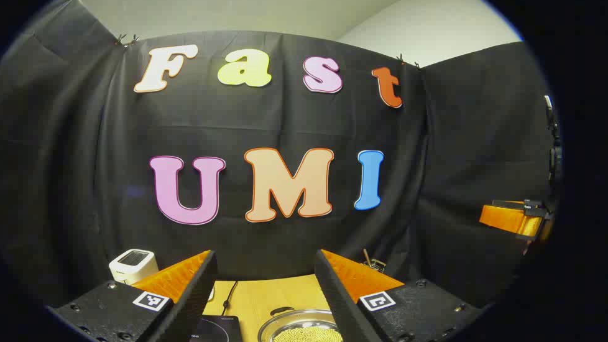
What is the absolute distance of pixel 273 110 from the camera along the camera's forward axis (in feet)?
2.412

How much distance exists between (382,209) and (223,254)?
2.413 feet

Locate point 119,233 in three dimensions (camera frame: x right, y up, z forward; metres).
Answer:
(-0.784, -0.337, 0.547)

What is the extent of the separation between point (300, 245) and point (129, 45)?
1492mm

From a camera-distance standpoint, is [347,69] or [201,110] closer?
[201,110]

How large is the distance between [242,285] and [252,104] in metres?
0.852

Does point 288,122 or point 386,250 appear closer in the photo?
point 288,122

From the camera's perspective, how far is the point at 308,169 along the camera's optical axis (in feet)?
2.490

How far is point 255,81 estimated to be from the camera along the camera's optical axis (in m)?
0.730

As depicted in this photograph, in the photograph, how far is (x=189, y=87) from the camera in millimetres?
650

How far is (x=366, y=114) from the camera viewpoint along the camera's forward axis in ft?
2.801

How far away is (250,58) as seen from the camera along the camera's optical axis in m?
0.730

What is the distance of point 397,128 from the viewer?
905 mm

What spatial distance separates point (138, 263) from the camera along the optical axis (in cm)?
44.6

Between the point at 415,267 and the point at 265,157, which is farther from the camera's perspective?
the point at 415,267

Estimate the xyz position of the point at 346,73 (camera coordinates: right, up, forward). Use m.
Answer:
(0.227, 0.525, 0.839)

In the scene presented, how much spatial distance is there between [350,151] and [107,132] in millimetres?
1092

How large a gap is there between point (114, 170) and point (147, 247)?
412mm

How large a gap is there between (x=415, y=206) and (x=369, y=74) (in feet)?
2.664

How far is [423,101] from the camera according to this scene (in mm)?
946

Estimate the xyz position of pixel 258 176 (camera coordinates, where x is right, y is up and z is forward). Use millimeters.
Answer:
(-165, -23, 715)
